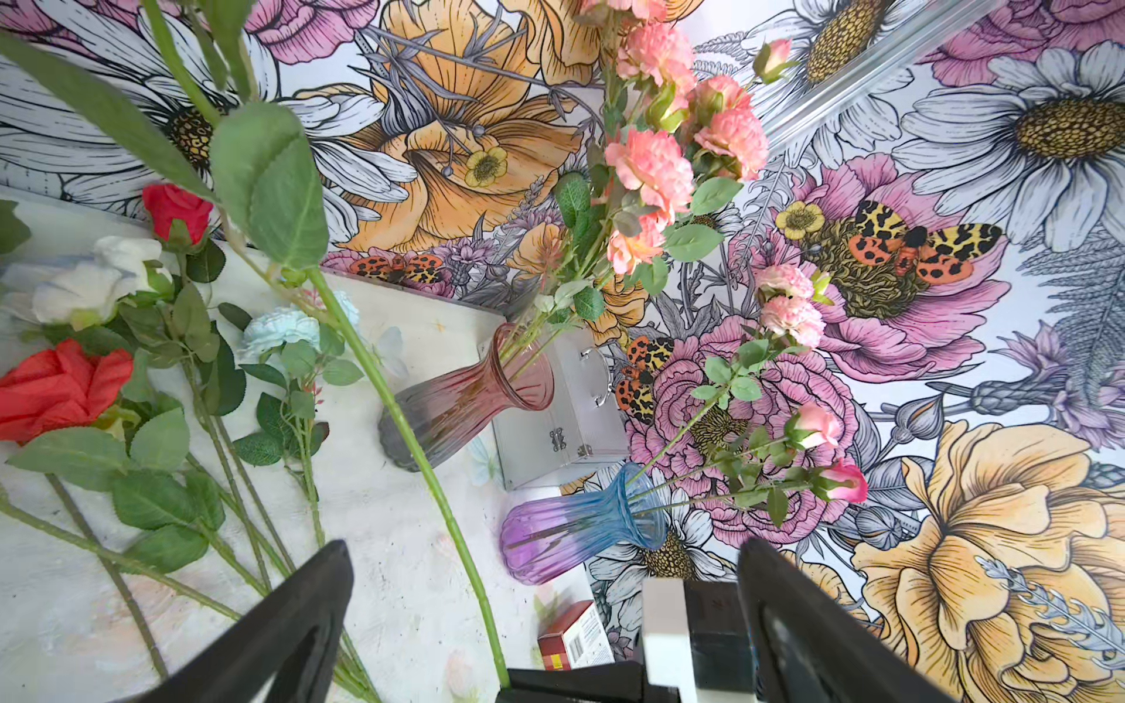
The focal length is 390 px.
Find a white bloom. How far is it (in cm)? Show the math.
Pixel: (1017, 144)
Edge pixels: (1008, 57), (1008, 235)
Size in pixels = 235 - 57 = 178 px
True size ~ 22.3 cm
Distance from the camera = focal length * true size / size in pixels = 390 * 22.3 / 178 = 48.9 cm
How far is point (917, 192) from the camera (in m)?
0.561
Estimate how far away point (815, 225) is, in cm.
62.8
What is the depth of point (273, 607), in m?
0.071
